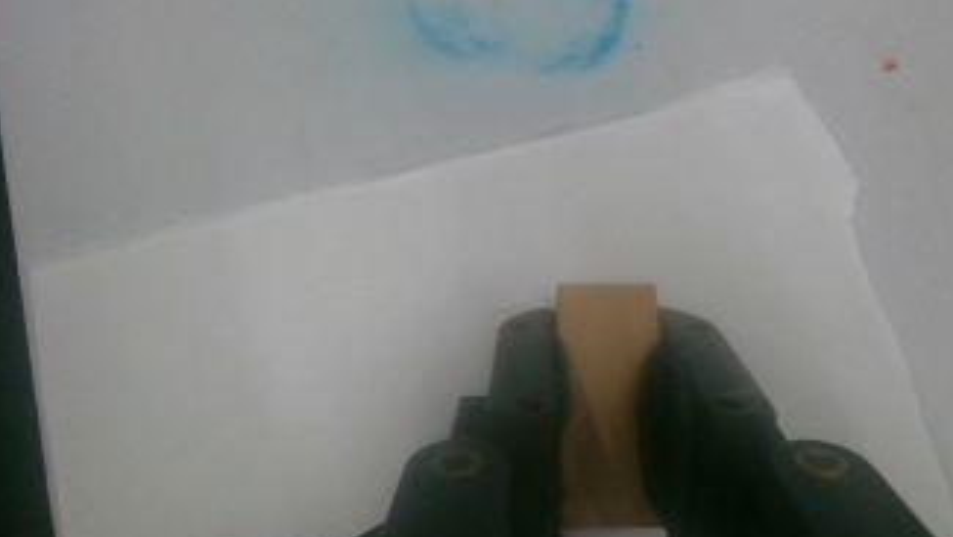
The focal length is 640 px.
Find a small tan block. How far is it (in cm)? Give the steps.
Pixel: (605, 397)
Endpoints: (606, 286), (606, 526)
Size in pixels = 526 - 286 = 240 px
True size ~ 3.5 cm
Depth = focal length * true size / size in pixels = 640 * 3.5 / 240 = 9.3 cm
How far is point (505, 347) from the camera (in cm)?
9.0
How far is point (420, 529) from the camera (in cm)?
6.2
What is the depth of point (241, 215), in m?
0.12
